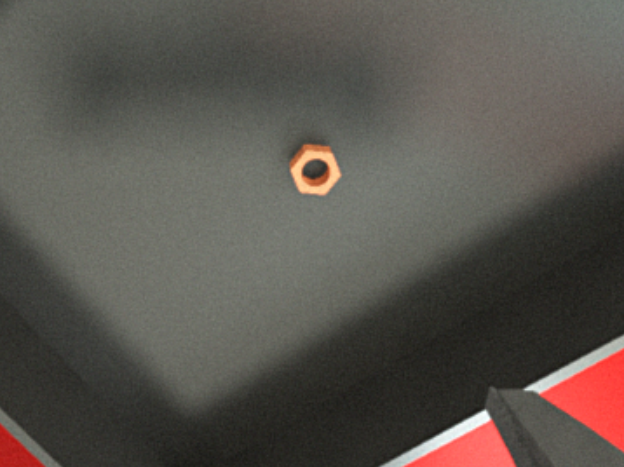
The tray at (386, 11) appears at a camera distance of 16.8 cm.
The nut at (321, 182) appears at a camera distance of 17.7 cm.
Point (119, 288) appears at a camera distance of 18.6 cm.
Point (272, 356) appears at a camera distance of 19.8 cm.
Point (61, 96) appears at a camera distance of 16.7 cm.
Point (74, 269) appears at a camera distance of 18.3 cm.
